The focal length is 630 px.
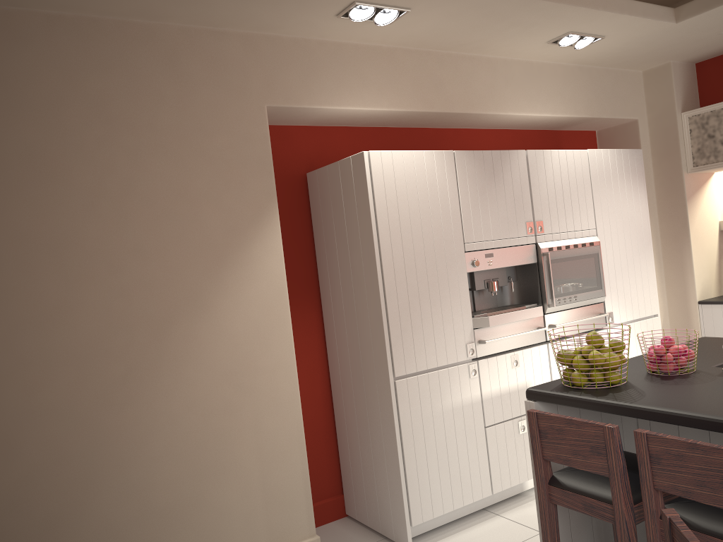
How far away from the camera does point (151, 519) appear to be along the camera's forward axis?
10.1 ft

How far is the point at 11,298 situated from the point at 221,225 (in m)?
1.04

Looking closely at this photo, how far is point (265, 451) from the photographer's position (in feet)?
11.2

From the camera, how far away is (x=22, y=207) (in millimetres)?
2854

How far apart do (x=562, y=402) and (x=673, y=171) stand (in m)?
3.48

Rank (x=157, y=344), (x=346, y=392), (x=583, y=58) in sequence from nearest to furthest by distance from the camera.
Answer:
(x=157, y=344) < (x=346, y=392) < (x=583, y=58)

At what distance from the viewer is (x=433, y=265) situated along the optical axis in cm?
370

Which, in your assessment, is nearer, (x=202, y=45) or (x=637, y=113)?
(x=202, y=45)

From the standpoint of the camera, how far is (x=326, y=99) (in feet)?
12.2

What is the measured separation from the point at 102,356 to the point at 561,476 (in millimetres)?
2125

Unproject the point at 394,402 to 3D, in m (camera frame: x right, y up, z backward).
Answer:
(0.18, -0.76, -3.51)

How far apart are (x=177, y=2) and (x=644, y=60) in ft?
12.4

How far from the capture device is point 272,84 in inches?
139

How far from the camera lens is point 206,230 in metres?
3.30

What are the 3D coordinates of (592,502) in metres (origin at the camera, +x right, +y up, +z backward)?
(0.82, -0.83, -2.22)

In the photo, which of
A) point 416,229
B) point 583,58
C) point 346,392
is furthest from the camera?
point 583,58

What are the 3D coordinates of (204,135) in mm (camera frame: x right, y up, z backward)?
(-832, 697, -3317)

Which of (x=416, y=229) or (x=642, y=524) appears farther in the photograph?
(x=416, y=229)

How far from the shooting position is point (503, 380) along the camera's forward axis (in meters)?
3.94

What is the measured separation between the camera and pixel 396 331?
354 centimetres

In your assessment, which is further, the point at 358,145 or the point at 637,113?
the point at 637,113

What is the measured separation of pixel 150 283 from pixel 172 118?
33.7 inches

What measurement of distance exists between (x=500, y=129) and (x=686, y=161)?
1.59 meters
